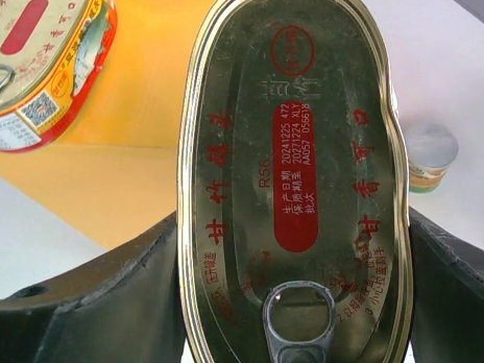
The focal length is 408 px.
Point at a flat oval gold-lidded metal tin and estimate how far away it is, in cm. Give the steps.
Pixel: (295, 173)
Edge pixels: (179, 198), (406, 187)
Apparent size = sqrt((406 - 179)^2 + (198 - 187)^2) = 227 px
Actual size ≈ 7.0 cm
Depth = focal length * actual size / apparent size = 408 * 7.0 / 227 = 12.6 cm
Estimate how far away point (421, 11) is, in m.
0.81
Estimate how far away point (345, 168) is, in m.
0.13
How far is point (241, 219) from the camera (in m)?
0.12
